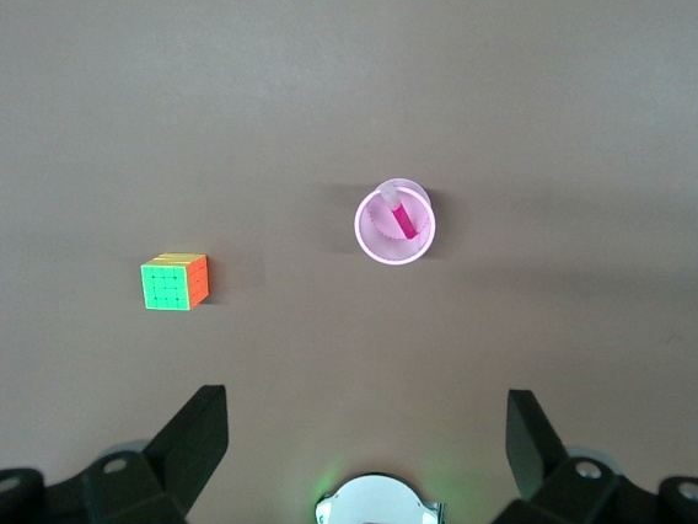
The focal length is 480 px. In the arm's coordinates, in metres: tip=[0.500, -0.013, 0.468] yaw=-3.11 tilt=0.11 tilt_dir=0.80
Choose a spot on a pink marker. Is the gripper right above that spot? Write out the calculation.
Pink marker: at (388, 190)
Spot straight below the gripper: (416, 227)
Gap right in the image ≈ -0.025 m
Gap up in the image ≈ 0.056 m
Image right, in the arm's axes = (cos(yaw), sin(yaw)) = (cos(-3.11), sin(-3.11)) = (-1.000, -0.032)
Image up, in the arm's axes = (-sin(yaw), cos(yaw)) = (0.032, -1.000)
Move = gap right * image right + gap up * image up = -0.025 * (-1.000, -0.032) + 0.056 * (0.032, -1.000) = (0.027, -0.055) m
Goal = tip + move = (0.500, -0.013) + (0.027, -0.055) = (0.527, -0.068) m
Distance to move = sqrt(0.027^2 + (-0.055)^2) = 0.061 m
Lined up (within 0.02 m)? 0.061 >= 0.02, so no
